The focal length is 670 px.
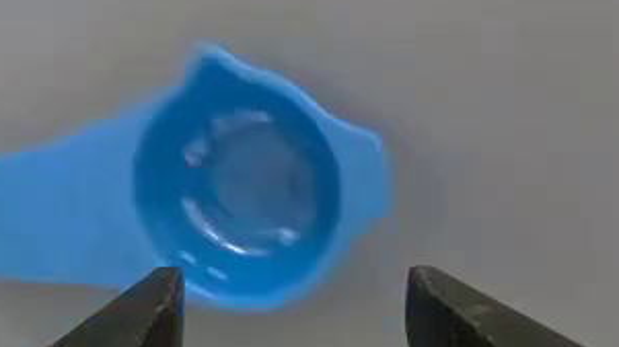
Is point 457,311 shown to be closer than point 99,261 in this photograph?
Yes

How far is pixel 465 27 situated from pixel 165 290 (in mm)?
99

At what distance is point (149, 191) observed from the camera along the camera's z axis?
0.528ft

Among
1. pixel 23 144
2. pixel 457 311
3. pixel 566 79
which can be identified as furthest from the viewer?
pixel 23 144

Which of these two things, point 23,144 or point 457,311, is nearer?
point 457,311

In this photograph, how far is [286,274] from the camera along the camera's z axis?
0.161 metres

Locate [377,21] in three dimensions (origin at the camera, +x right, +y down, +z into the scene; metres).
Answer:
(0.015, -0.036, 0.162)

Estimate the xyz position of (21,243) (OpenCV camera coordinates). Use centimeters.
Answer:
(-7.8, 1.9, 17.6)

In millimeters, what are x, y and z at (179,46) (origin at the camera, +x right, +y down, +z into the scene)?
(-33, -32, 171)

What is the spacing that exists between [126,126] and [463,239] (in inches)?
3.36

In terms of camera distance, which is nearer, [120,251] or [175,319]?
[175,319]

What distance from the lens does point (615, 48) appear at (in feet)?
0.504

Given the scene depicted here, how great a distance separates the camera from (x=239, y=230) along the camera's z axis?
166mm

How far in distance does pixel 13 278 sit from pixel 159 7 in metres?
0.085

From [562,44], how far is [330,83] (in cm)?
5.2

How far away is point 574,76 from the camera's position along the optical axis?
156mm

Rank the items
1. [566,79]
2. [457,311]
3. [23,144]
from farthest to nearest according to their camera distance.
[23,144], [566,79], [457,311]

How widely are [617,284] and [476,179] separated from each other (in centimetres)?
4.0

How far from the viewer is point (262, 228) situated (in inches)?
6.49

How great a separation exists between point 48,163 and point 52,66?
0.095 ft

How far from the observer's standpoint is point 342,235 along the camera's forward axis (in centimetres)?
14.9

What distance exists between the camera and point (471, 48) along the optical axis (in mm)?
159

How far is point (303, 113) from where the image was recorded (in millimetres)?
145
